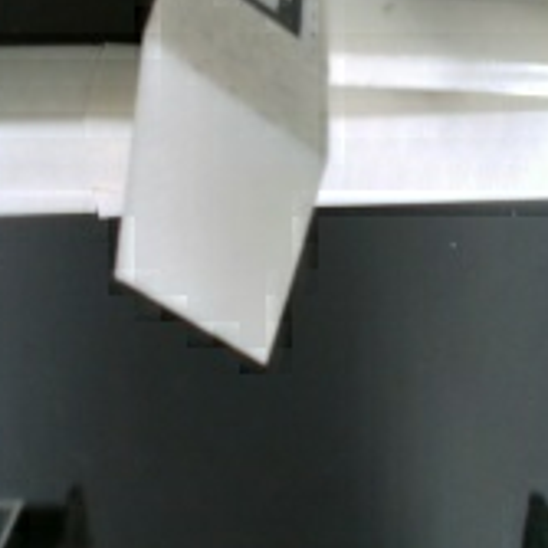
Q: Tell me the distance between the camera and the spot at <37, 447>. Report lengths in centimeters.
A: 26.6
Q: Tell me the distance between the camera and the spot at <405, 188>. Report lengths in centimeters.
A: 18.3
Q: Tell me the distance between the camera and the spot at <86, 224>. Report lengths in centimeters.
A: 21.6
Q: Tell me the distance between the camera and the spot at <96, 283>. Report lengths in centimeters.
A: 22.8
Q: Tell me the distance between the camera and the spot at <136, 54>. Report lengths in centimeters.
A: 18.6
